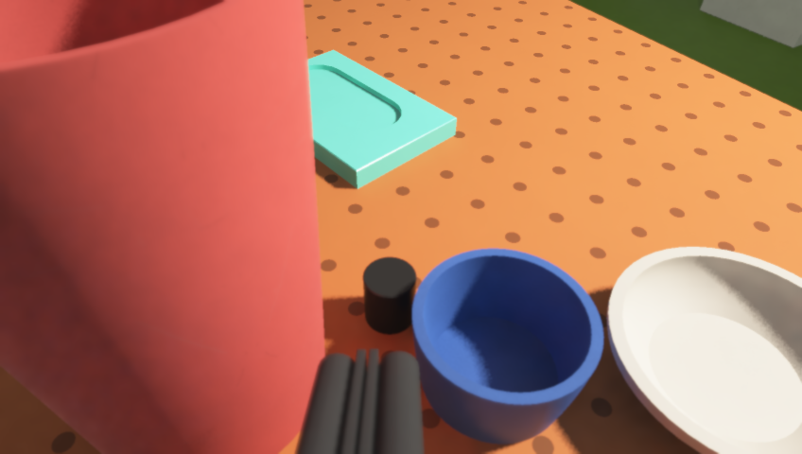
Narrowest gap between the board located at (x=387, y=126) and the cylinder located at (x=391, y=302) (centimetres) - 6.9 cm
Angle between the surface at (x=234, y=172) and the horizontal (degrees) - 87 deg
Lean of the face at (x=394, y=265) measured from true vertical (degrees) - 90 deg
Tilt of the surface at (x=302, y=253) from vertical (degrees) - 3 deg
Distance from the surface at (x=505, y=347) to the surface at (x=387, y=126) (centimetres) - 14.6 cm
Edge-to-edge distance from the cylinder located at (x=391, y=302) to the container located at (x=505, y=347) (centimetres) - 0.6 cm
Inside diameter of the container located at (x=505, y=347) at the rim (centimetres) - 5.3 cm
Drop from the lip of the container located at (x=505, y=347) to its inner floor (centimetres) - 3.2 cm
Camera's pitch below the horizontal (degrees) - 44 deg
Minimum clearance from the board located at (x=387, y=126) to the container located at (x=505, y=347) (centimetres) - 8.8 cm
